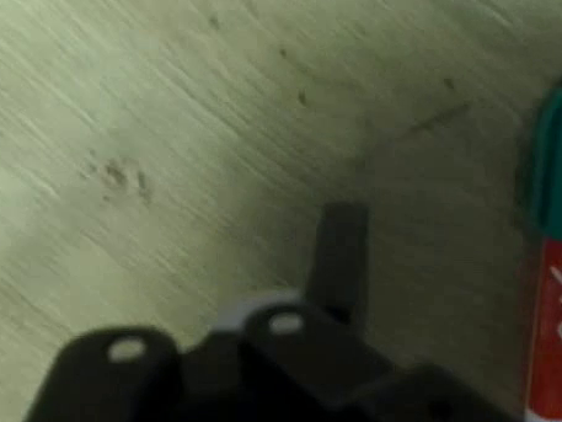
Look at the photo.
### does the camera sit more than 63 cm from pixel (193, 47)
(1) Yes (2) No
(2)

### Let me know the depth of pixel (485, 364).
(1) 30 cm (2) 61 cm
(1)

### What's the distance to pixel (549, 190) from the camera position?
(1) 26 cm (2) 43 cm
(1)

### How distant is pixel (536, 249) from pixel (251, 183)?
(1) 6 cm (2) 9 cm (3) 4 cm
(2)

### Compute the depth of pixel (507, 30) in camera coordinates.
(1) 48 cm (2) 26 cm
(2)

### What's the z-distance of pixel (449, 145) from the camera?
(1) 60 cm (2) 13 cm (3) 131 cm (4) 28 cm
(4)

